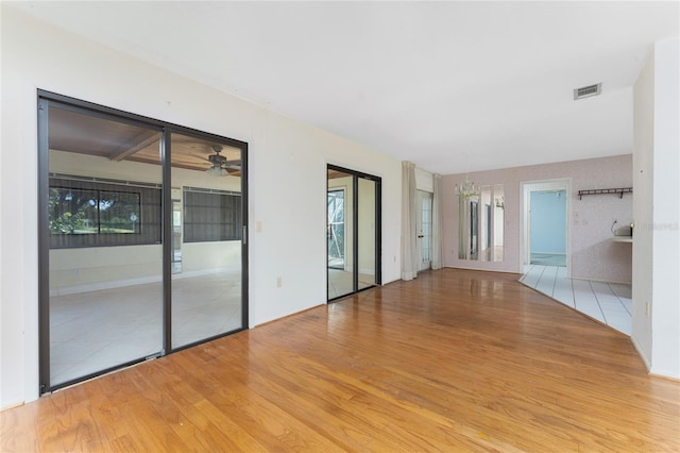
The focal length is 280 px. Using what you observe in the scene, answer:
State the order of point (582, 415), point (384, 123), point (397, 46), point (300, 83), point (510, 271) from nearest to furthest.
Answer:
point (582, 415) < point (397, 46) < point (300, 83) < point (384, 123) < point (510, 271)

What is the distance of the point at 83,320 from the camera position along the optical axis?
128 inches

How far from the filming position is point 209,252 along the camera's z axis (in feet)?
11.6

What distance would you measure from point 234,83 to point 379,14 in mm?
1581

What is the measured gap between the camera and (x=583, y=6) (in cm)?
176

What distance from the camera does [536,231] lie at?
11375mm

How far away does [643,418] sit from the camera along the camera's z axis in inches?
67.1

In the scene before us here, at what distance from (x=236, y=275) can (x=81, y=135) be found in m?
1.98

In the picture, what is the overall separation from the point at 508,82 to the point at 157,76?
3.21m

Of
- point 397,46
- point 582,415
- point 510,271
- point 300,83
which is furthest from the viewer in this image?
point 510,271

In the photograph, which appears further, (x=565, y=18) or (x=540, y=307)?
(x=540, y=307)

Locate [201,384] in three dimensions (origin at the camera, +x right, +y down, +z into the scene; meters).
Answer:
(-1.03, 1.17, 2.10)

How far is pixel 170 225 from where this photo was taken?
8.64 ft

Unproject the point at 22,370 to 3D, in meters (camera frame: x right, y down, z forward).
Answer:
(-2.07, 0.94, 1.84)

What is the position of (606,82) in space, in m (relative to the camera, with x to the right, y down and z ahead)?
(2.57, -1.39, 2.73)

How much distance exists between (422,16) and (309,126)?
2299 mm

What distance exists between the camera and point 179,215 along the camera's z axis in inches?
110

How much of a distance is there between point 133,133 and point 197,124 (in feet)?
1.86

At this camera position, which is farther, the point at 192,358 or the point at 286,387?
the point at 192,358

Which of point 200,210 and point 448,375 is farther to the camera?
point 200,210

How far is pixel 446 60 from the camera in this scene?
233 centimetres

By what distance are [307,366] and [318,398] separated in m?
0.47

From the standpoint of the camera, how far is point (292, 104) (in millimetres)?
3227
